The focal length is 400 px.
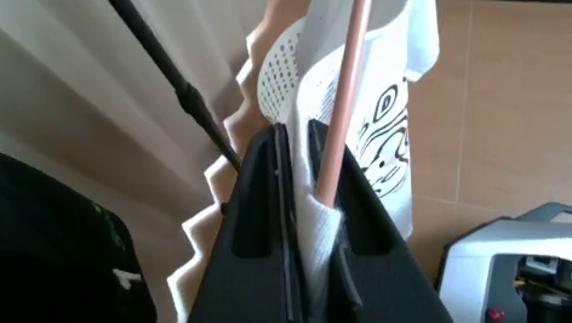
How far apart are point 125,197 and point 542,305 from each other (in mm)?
990

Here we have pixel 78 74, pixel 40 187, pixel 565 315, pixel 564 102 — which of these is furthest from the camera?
pixel 564 102

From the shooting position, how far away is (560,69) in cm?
129.3

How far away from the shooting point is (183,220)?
121.4 cm

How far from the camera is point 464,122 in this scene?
1304 millimetres

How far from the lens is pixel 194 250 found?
1.308 metres

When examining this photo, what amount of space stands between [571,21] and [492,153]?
0.555 meters

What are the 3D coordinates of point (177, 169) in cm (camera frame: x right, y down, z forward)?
(-30.5, 2.2, 109.1)

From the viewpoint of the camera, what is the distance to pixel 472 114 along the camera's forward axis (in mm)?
1306

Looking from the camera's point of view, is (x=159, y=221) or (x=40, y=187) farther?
(x=159, y=221)

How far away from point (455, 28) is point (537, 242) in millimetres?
844

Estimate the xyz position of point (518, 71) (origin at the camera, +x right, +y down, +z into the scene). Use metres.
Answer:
(0.764, -0.299, 1.325)

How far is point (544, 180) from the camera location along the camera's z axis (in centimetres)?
118.0

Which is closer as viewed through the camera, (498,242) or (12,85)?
(12,85)

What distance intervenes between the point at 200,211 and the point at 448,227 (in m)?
0.784

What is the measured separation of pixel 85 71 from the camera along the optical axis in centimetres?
66.7

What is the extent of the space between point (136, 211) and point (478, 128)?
3.483 feet

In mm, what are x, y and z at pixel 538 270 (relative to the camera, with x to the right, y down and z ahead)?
(595, 256, 956)

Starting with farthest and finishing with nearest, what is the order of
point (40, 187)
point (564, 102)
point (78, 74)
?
point (564, 102) → point (78, 74) → point (40, 187)

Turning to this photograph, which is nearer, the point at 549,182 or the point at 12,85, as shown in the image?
the point at 12,85

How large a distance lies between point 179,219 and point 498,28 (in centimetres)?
126.1

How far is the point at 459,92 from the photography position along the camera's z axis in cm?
134.5

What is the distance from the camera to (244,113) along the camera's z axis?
142.2 cm
